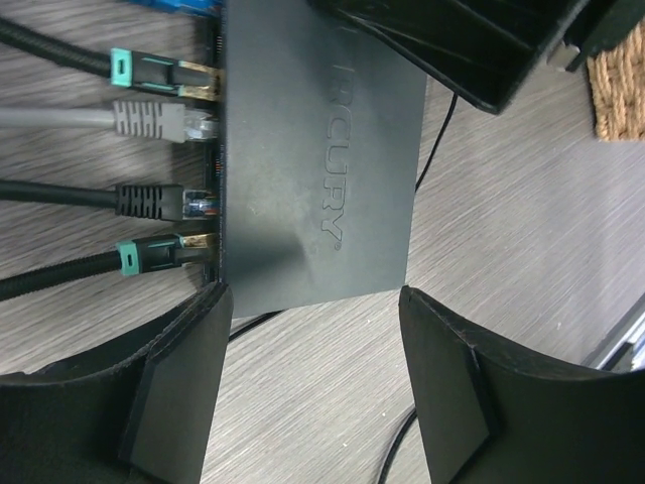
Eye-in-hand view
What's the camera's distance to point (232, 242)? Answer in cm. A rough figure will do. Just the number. 15
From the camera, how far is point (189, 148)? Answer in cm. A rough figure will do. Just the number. 16
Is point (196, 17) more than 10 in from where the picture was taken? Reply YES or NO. NO
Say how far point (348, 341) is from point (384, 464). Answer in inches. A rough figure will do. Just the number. 5
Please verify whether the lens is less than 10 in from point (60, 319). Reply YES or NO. YES
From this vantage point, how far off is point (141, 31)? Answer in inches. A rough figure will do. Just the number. 6
